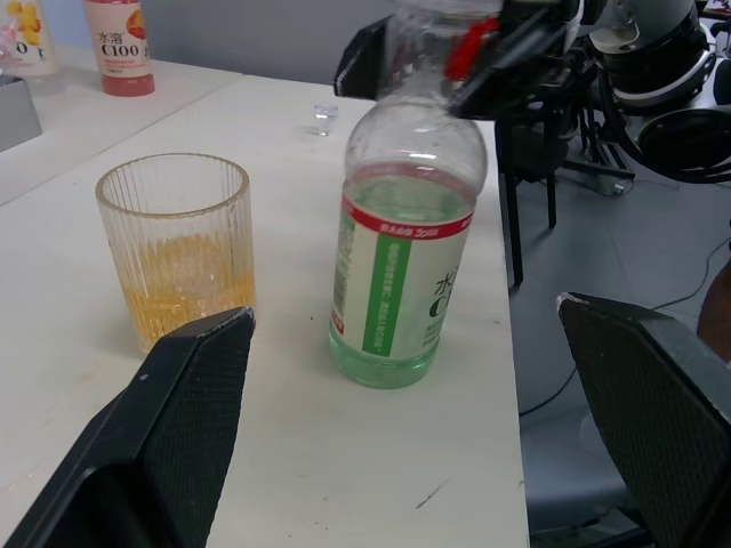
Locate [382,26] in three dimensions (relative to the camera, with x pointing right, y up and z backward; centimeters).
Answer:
(0.8, 11.6, -21.0)

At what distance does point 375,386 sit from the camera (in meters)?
0.237

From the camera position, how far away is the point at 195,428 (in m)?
0.069

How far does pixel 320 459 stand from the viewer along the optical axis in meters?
0.203

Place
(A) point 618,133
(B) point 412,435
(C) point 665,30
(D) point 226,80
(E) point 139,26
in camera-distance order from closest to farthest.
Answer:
(B) point 412,435 < (C) point 665,30 < (A) point 618,133 < (E) point 139,26 < (D) point 226,80

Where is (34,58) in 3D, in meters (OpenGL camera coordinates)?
(-0.385, 0.249, -0.515)

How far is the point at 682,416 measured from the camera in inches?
2.50

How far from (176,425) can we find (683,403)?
72 mm

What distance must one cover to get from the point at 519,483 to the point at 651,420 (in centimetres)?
15.4

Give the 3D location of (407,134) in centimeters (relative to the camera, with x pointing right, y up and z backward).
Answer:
(1.6, 5.2, -17.0)

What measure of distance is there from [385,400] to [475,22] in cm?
17.4

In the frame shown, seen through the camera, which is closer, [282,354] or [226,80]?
[282,354]

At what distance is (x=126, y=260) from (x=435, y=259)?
14.1 cm

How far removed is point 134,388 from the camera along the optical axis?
6.5 centimetres

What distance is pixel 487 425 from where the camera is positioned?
0.742ft

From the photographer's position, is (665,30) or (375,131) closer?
(375,131)

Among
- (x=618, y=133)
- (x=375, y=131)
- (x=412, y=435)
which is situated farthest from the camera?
(x=618, y=133)

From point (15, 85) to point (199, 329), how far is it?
48.8cm

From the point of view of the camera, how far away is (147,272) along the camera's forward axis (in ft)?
0.673

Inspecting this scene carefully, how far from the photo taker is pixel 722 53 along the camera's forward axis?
0.277 metres

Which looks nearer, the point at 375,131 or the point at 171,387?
the point at 171,387

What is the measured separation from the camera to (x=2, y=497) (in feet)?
0.586

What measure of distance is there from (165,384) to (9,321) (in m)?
0.258
